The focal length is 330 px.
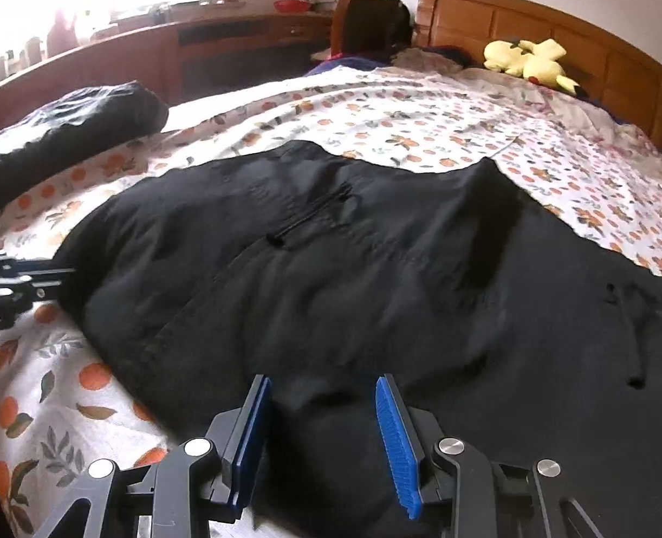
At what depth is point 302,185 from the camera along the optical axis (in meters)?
0.233

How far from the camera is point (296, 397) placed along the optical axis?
4.87 inches

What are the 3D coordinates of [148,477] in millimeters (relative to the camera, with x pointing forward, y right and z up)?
(61, -45, -50)

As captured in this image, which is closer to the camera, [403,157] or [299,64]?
[403,157]

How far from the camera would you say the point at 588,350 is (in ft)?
0.431

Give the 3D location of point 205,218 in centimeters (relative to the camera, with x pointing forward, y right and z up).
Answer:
(19.2, -7.6, 3.2)

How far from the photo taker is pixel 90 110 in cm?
35.2

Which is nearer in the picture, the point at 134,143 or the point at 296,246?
the point at 296,246

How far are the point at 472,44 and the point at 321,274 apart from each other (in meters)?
1.828

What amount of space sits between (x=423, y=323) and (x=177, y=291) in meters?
0.123

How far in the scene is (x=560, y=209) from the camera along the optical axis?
338 millimetres

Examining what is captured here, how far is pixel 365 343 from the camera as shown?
14.1cm

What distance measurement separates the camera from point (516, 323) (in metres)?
0.149

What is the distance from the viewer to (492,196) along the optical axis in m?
0.242

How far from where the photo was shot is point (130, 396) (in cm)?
14.1

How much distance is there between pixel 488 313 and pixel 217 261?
14.3cm

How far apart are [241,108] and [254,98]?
19.8cm

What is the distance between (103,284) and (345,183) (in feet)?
0.598

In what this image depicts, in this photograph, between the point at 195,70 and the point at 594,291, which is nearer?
the point at 594,291

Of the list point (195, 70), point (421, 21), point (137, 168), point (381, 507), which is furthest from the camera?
point (421, 21)

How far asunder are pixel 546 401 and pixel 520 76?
1.622 m

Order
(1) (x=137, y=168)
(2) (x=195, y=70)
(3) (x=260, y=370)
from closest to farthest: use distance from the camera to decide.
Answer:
(3) (x=260, y=370)
(1) (x=137, y=168)
(2) (x=195, y=70)

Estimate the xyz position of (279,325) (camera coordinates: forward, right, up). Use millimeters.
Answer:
(145, -23, -25)
